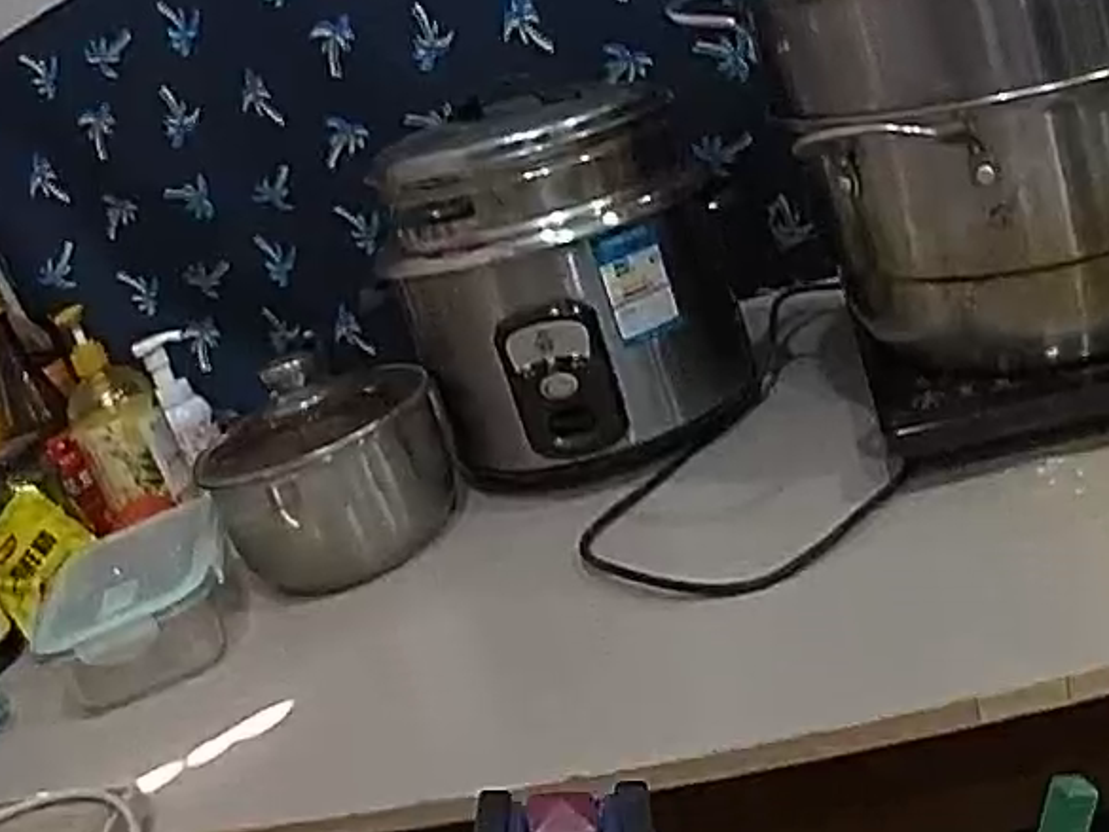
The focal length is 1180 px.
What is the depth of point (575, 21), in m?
0.945
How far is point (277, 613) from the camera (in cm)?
83.8
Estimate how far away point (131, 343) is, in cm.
116.9
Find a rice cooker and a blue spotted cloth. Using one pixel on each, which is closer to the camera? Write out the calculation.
Rice cooker: pixel (554, 254), depth ≈ 76.6 cm
Blue spotted cloth: pixel (163, 152), depth ≈ 106.3 cm
Depths: 76.6 < 106.3
Closer to the camera: rice cooker
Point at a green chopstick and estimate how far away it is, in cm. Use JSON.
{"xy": [1070, 810], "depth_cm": 17.9}
